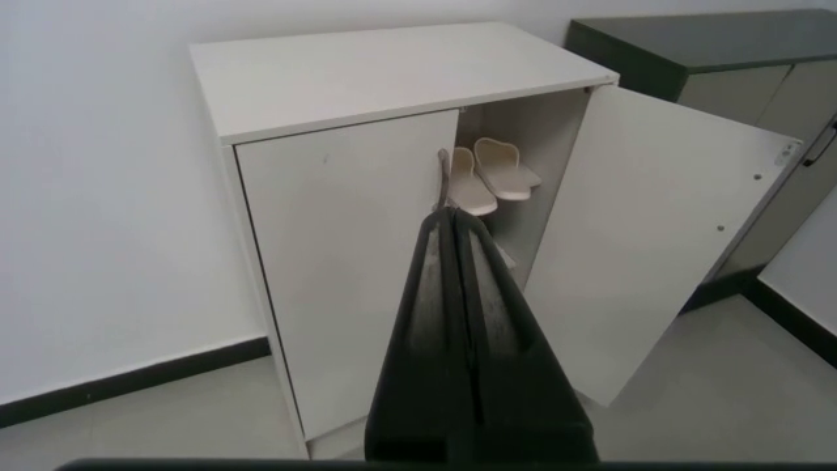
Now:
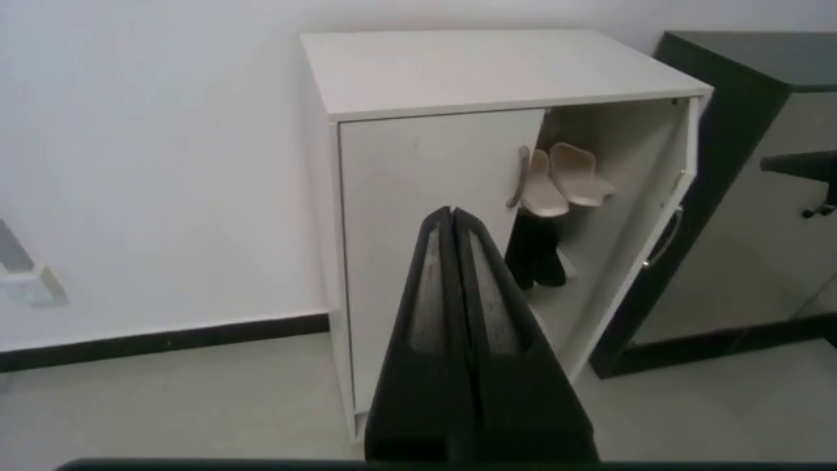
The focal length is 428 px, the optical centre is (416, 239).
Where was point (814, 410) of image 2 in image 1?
[740, 361]
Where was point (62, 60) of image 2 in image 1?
out of view
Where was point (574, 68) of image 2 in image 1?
[477, 68]
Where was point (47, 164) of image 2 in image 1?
out of view
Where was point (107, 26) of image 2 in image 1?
out of view
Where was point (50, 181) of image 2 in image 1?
out of view
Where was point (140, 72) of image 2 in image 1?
out of view
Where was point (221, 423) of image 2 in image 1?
out of view
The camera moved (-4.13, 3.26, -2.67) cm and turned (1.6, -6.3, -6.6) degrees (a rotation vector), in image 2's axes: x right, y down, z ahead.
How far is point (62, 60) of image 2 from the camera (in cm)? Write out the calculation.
Same point in image 1: out of view, so can't triangulate
Depth by eye ≈ 54.7 cm
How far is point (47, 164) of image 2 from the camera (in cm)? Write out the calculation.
Same point in image 1: out of view, so can't triangulate
Depth by eye ≈ 62.4 cm
